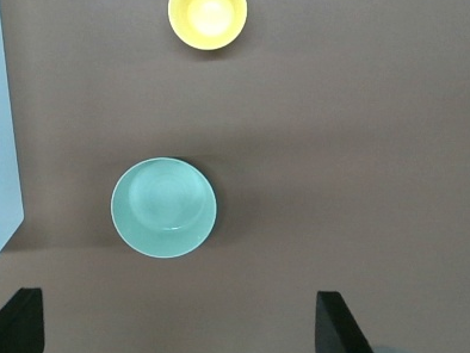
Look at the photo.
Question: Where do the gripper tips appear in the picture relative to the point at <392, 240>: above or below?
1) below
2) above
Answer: 1) below

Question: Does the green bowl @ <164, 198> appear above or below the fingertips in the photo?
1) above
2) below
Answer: 1) above

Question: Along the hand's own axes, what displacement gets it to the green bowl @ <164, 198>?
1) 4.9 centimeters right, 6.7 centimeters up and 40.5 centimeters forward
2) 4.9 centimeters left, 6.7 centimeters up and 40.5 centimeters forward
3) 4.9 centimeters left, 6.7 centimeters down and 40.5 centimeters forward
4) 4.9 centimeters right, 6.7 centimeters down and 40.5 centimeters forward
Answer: 3) 4.9 centimeters left, 6.7 centimeters down and 40.5 centimeters forward

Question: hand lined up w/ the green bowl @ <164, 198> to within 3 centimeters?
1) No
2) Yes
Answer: 1) No

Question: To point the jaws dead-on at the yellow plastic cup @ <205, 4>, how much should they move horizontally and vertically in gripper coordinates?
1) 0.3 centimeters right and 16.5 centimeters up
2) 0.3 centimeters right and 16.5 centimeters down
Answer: 1) 0.3 centimeters right and 16.5 centimeters up

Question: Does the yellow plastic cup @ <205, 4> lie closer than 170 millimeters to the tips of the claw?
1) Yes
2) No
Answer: 2) No

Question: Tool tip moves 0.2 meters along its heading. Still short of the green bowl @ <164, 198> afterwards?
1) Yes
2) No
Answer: 1) Yes

